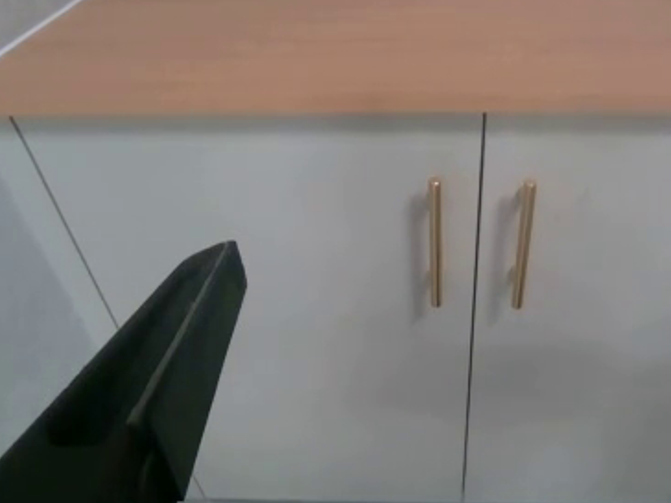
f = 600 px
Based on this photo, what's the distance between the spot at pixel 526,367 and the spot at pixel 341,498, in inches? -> 16.0 inches
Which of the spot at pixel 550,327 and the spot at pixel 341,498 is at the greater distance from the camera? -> the spot at pixel 341,498
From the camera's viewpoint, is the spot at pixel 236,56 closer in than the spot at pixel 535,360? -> yes
